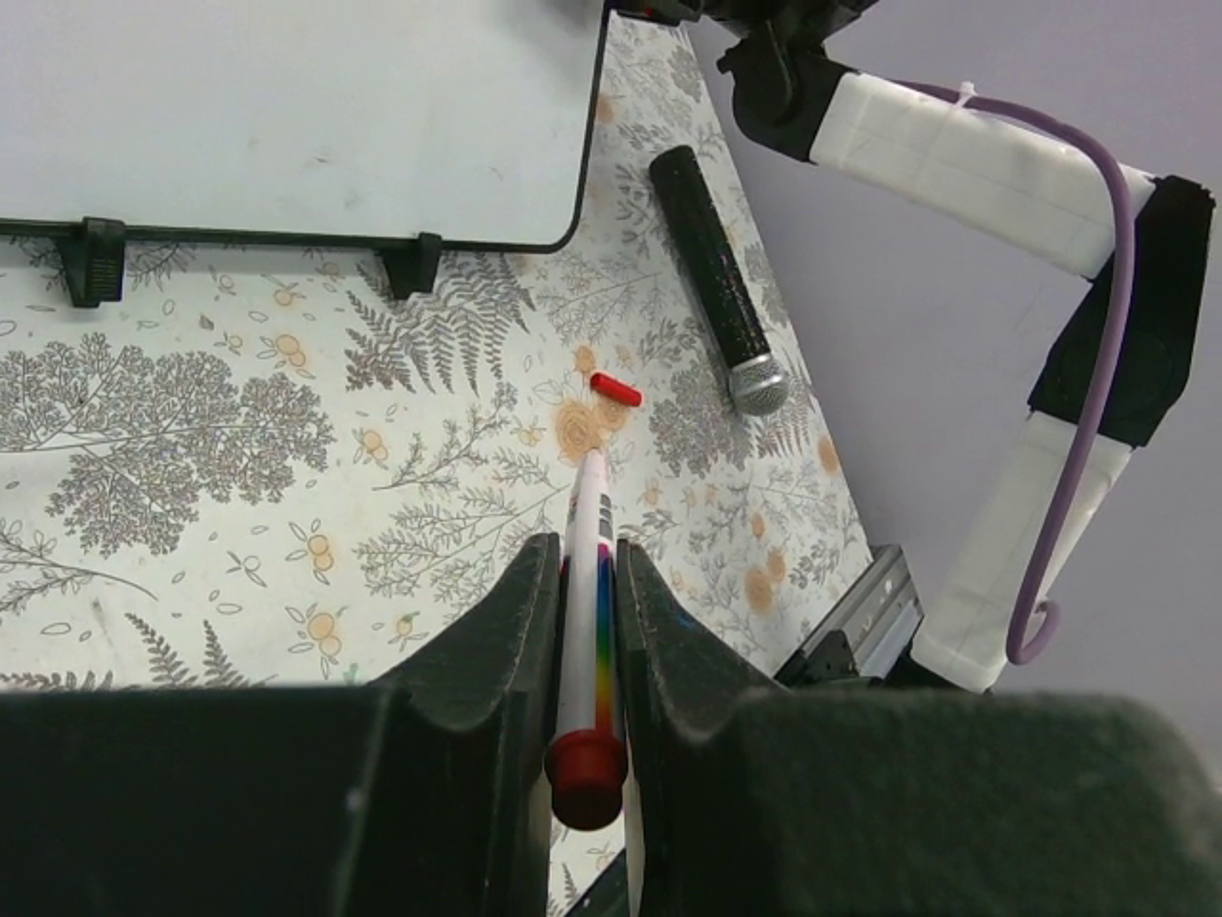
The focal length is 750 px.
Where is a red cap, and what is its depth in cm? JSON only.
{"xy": [587, 763], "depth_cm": 8.9}
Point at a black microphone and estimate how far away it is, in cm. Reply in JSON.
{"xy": [757, 377], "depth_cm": 61.0}
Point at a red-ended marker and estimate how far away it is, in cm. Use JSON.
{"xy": [608, 386], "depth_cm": 51.4}
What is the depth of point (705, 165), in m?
0.712
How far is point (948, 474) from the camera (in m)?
0.774
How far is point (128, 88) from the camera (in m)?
0.272
